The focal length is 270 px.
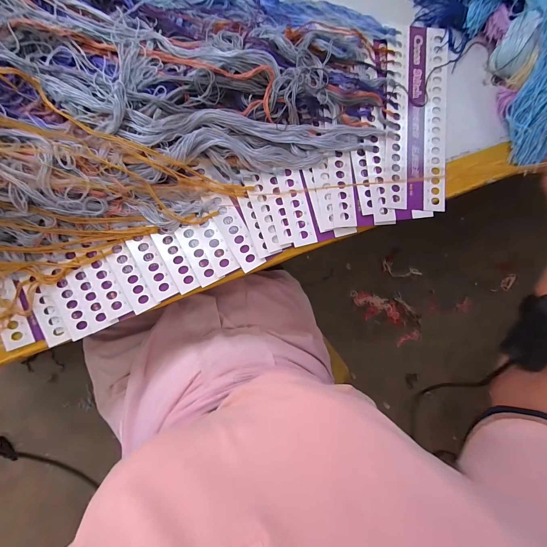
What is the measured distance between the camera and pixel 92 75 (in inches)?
11.84

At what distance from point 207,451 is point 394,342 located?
41.82 inches

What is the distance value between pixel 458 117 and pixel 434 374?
3.240 feet

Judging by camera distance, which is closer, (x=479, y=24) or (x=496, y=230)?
(x=479, y=24)

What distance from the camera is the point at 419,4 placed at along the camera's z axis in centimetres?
36.5

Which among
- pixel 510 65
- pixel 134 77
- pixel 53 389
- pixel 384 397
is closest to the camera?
pixel 134 77

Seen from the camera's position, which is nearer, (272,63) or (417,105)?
(272,63)

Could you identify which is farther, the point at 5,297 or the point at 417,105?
the point at 417,105

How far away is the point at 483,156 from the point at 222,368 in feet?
1.464

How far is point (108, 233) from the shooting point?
32.0 centimetres

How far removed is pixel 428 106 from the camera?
0.366m

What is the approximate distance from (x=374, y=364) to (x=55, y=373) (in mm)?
1185

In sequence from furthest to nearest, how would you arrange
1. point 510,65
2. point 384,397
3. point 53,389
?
1. point 384,397
2. point 53,389
3. point 510,65

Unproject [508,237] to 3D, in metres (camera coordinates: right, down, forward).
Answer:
(0.840, -0.129, 0.981)

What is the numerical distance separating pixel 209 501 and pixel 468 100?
52.9 centimetres

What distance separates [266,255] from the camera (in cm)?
33.8

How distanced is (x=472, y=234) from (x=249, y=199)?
1.137m

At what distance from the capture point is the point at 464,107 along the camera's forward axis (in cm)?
37.8

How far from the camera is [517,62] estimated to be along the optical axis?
1.149 feet

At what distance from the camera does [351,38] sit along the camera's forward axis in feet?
1.136

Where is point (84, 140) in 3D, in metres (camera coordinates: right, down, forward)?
(-0.204, -0.144, 0.297)

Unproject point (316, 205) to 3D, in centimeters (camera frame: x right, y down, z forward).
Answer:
(5.5, -8.5, 34.6)

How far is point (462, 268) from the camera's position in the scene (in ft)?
3.859
